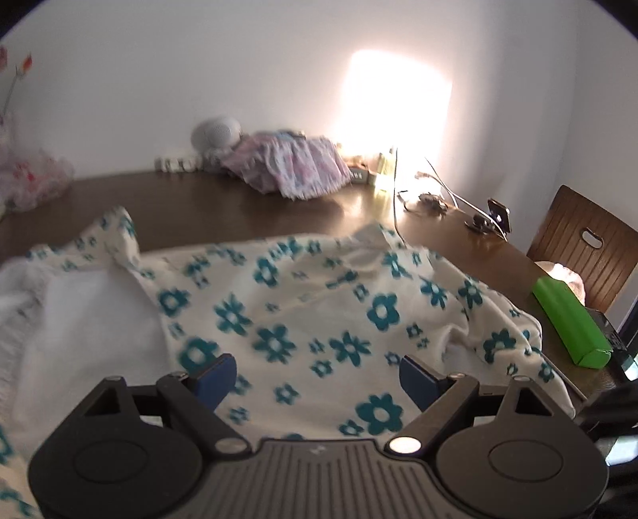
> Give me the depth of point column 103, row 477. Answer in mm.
approx. 39 mm
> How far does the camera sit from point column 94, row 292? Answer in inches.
approx. 8.2 in
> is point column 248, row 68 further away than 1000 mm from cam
no
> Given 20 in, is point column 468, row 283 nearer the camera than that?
yes
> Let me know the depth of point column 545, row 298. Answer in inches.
approx. 13.1 in
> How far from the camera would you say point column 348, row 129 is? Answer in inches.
approx. 28.3 in
